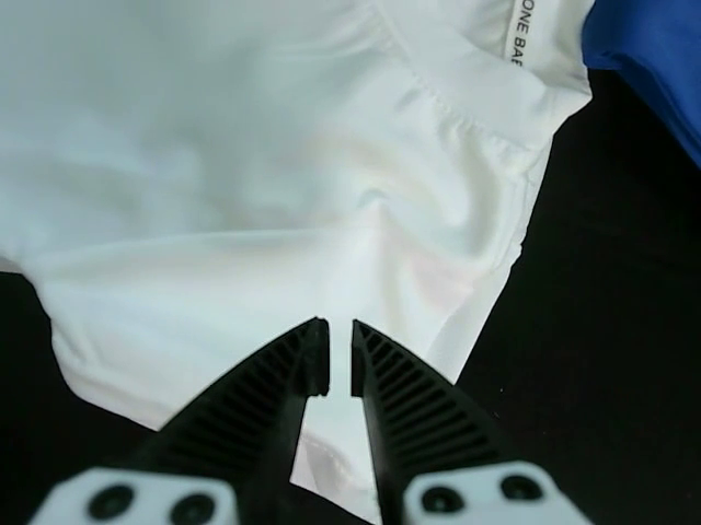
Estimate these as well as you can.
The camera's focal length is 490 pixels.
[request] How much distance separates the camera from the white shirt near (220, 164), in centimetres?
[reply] 17.0 cm
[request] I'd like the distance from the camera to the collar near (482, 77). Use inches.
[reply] 7.2 in
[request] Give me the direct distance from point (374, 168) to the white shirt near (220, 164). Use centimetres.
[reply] 5.3 cm
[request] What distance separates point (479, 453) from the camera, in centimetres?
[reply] 8.5 cm
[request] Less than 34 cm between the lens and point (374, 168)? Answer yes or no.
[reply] yes
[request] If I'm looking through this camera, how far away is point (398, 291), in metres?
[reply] 0.180 m
